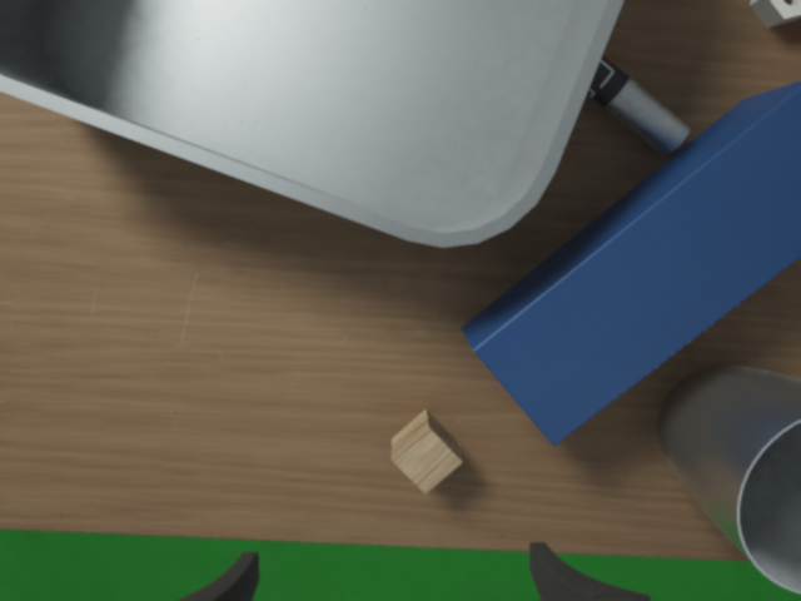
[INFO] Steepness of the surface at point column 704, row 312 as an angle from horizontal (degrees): 0
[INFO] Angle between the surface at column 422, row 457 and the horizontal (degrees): 0
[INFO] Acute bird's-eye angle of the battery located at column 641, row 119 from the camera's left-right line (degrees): 37
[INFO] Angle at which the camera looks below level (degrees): 81
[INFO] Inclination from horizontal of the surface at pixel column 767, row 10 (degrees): 89
